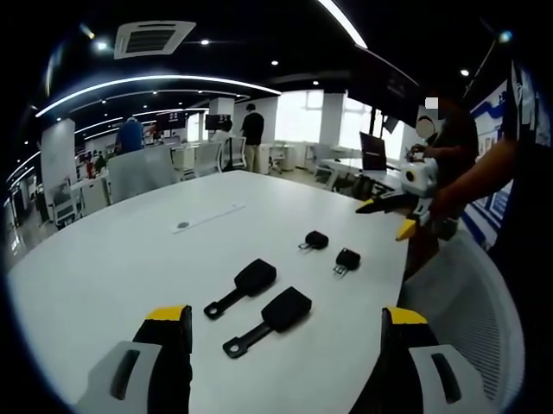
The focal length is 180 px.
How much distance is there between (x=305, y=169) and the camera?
4.646m

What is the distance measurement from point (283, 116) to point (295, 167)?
167.7cm

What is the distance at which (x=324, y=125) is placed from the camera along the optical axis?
13.570 feet

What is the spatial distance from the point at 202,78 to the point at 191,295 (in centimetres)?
515.2

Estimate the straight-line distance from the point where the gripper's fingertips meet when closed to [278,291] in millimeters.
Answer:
221

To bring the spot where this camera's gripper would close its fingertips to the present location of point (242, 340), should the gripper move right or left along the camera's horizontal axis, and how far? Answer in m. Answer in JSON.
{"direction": "left", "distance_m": 0.066}

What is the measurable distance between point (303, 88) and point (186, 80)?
3.260m

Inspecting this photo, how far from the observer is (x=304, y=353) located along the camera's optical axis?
21.3 cm

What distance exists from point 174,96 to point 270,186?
5.898 m

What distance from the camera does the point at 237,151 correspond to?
2851 millimetres

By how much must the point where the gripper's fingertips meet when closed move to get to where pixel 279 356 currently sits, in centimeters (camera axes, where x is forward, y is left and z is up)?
(9.1, 1.1, -13.5)

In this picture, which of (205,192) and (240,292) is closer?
(240,292)

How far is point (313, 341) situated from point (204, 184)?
36.01 inches

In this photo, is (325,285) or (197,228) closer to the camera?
(325,285)

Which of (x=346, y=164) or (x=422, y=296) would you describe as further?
(x=346, y=164)

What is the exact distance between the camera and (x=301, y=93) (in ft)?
13.760

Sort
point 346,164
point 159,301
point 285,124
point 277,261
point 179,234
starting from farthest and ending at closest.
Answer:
point 285,124, point 346,164, point 179,234, point 277,261, point 159,301

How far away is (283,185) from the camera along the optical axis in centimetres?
95.4

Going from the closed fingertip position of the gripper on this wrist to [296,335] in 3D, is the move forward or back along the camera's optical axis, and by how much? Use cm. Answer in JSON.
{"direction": "forward", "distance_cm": 12.4}

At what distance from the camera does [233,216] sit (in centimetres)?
58.4

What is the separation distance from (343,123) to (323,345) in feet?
15.278

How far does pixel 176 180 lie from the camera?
101.2 cm

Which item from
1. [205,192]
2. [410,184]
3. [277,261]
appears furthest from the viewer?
[205,192]

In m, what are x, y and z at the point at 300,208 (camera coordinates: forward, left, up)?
(0.680, -0.057, 0.045)

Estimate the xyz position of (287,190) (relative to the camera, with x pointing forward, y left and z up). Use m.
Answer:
(0.874, -0.011, 0.146)

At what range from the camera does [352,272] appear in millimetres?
375

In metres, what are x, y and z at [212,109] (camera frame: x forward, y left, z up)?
(4.950, 2.407, 3.695)
